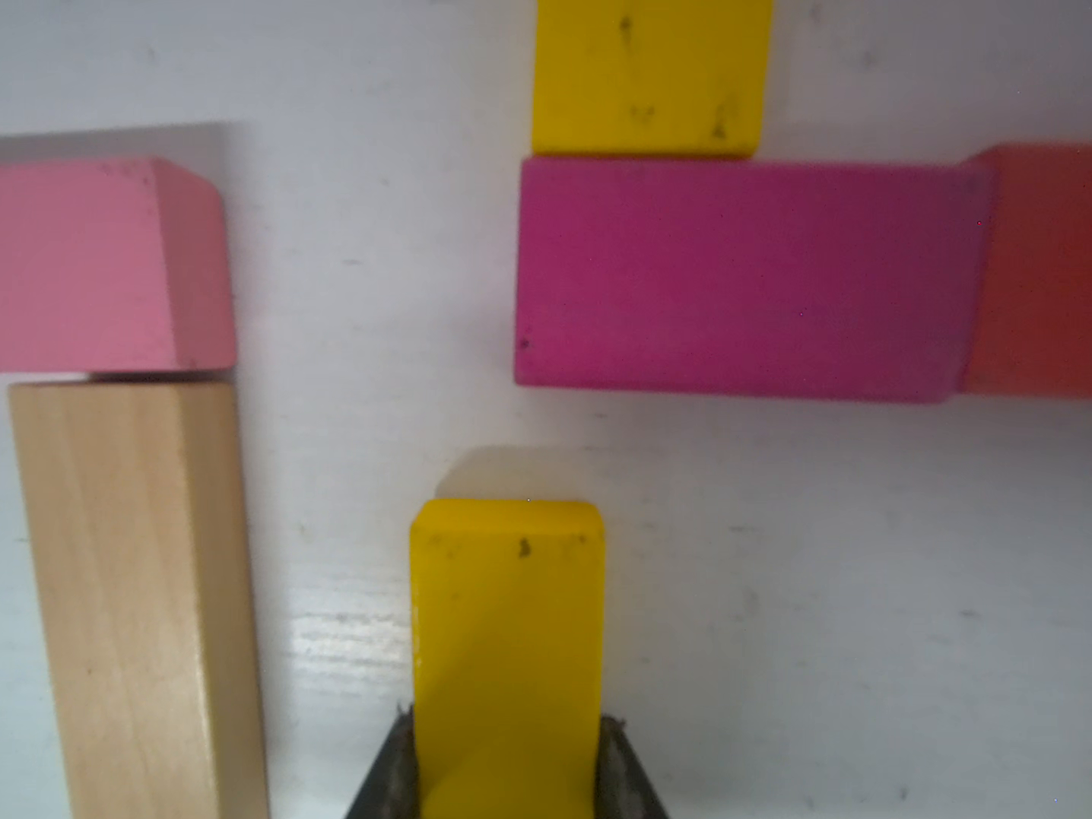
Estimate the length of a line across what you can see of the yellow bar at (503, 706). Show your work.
Real size ≈ 2.9 cm
Opposite edges: (415, 706), (599, 706)
Apparent size = 599 - 415 = 184 px
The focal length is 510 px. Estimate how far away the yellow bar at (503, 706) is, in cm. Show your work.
Distance = focal length * real size / apparent size = 510 * 2.9 / 184 = 8.0 cm
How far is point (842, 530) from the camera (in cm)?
8.6
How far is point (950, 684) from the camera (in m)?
0.09
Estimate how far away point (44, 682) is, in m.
0.11
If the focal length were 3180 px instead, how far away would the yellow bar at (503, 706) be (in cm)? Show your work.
Distance = focal length * real size / apparent size = 3180 * 2.9 / 184 = 50.1 cm
